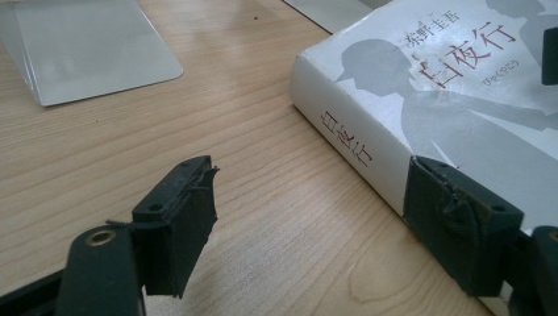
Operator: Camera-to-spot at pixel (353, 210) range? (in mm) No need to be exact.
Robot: Close to 153 mm.
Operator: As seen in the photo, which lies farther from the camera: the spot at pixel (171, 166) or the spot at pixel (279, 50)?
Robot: The spot at pixel (279, 50) lies farther out.
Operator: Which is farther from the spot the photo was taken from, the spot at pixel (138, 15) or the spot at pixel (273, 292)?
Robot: Farther: the spot at pixel (138, 15)
